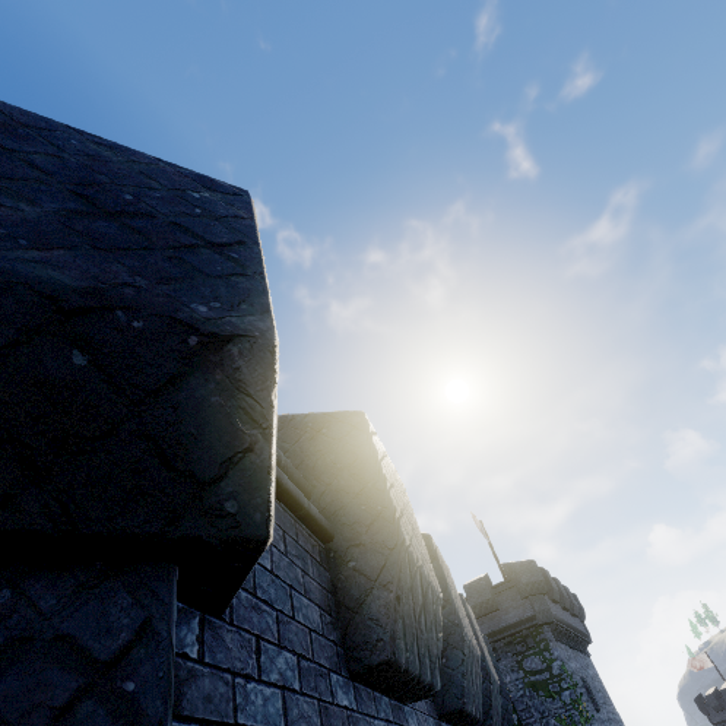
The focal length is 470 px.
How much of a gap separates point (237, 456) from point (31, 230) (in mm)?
916

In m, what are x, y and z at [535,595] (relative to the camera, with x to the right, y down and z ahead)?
(9.20, 12.49, 24.02)

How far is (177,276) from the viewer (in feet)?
5.16

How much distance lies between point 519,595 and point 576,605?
27.1ft

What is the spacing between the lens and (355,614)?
8.64ft

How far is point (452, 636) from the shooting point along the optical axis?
4.62 meters

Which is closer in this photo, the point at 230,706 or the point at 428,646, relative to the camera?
the point at 230,706

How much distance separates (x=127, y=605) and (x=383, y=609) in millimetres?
1884

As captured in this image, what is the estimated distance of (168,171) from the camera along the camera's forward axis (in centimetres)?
215

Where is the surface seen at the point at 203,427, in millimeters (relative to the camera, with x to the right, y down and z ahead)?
(-456, 190, 1319)

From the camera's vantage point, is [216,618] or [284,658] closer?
[216,618]

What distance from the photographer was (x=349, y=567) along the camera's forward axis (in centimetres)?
283

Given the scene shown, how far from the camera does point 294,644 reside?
77.6 inches

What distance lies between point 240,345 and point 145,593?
0.75 metres

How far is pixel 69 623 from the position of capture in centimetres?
99

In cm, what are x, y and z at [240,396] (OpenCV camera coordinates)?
(-37, 11, 142)

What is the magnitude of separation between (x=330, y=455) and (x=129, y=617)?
96.0 inches

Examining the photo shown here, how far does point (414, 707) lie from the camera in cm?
351

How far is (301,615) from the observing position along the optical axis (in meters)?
2.18

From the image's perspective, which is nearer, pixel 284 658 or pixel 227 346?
pixel 227 346

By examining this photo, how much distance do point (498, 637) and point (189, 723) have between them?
90.4 feet

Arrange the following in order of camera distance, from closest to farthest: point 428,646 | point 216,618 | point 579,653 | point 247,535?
1. point 247,535
2. point 216,618
3. point 428,646
4. point 579,653

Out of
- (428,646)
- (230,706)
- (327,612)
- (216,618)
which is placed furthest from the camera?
(428,646)
